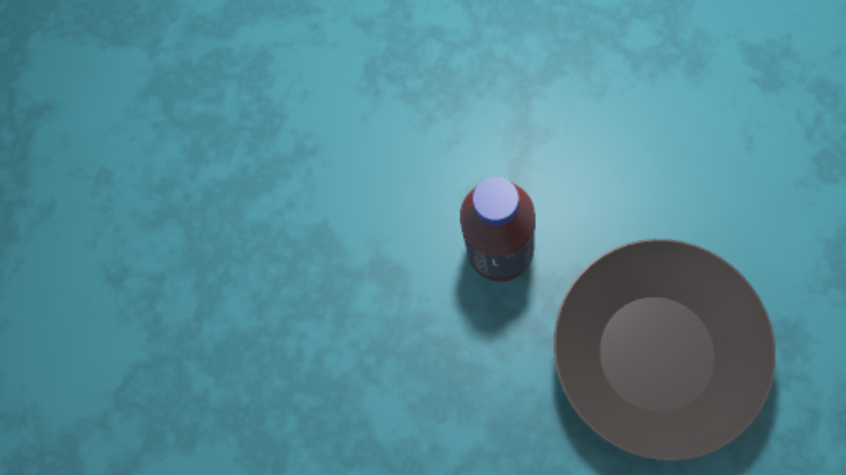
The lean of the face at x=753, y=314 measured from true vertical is 41 degrees.
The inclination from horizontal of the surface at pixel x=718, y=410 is 46 degrees.
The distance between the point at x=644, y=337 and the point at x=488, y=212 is 177 millimetres.
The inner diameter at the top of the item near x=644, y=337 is 156 millimetres.
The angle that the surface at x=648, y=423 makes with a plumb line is 45 degrees.
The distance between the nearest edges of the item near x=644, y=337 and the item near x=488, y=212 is 39 millimetres.
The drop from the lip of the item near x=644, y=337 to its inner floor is 37 millimetres.
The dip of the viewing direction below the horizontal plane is 72 degrees.
